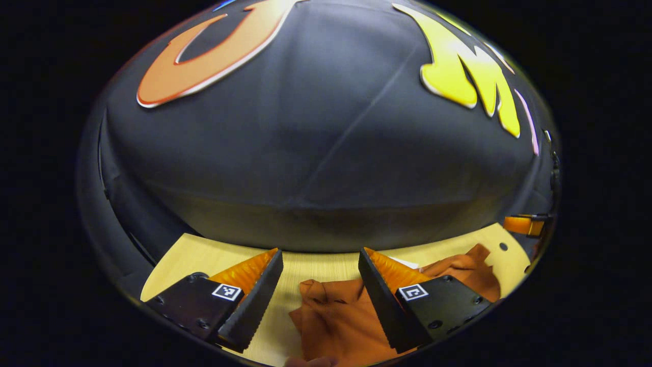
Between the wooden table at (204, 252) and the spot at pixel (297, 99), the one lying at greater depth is the wooden table at (204, 252).
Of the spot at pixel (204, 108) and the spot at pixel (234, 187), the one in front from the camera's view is the spot at pixel (204, 108).
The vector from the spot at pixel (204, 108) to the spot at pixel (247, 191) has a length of 0.148 metres.
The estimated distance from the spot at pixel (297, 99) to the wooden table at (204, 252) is 0.362 metres.
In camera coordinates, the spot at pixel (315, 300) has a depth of 0.189 metres.
